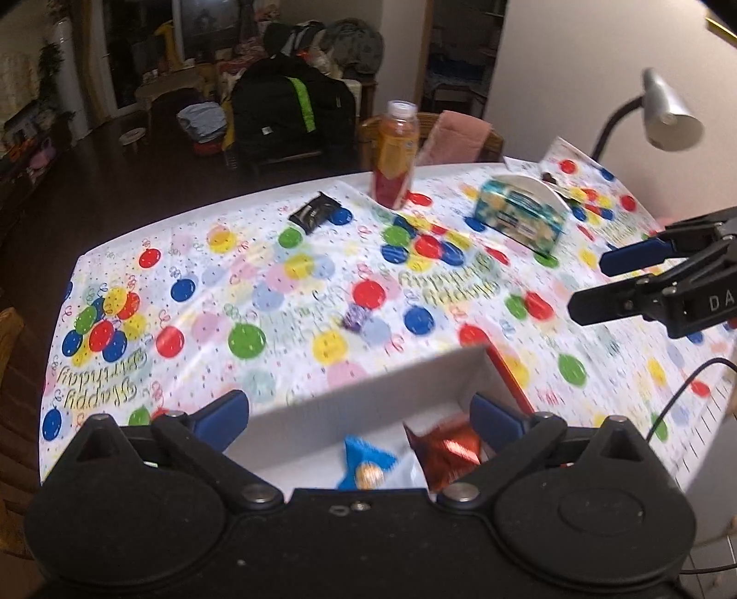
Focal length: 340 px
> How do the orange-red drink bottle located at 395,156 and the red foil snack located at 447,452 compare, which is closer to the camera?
The red foil snack
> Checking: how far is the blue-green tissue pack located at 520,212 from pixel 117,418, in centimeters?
64.5 cm
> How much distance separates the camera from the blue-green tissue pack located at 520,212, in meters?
0.507 m
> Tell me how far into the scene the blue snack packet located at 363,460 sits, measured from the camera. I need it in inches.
11.1 in
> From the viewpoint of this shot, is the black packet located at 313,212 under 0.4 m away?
No
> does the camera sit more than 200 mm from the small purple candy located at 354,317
Yes
